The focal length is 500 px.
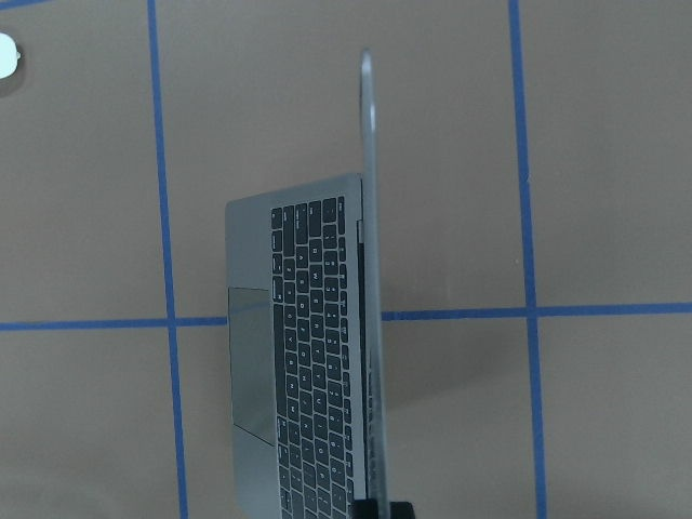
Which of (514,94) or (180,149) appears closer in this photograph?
(514,94)

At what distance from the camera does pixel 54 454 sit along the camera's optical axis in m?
0.616

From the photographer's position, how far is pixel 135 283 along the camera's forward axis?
59.0 cm

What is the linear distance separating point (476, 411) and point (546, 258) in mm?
172

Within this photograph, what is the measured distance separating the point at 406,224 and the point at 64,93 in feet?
1.407

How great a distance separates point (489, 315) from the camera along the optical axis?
516mm

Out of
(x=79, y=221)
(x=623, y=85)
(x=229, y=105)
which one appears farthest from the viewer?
(x=79, y=221)

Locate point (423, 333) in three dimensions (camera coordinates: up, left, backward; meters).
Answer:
(-0.075, -0.081, -0.527)

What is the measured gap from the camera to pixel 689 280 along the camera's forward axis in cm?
48.0

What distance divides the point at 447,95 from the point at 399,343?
26.4 cm

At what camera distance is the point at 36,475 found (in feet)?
2.036

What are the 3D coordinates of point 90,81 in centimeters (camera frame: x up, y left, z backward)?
(20.9, 29.7, -58.1)

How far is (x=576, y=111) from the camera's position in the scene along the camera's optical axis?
49.7cm

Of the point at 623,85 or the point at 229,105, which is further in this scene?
the point at 229,105

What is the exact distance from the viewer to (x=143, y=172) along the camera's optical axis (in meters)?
0.573

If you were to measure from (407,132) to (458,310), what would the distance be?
195mm

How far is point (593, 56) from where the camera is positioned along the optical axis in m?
0.492

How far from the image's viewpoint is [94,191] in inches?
23.10

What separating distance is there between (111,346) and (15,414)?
6.53 inches

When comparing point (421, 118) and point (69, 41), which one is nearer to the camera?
point (421, 118)

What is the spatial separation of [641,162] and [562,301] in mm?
154

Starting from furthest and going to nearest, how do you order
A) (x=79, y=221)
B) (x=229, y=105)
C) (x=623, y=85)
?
(x=79, y=221)
(x=229, y=105)
(x=623, y=85)

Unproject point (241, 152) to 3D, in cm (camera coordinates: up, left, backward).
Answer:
(12.1, 11.6, -55.8)
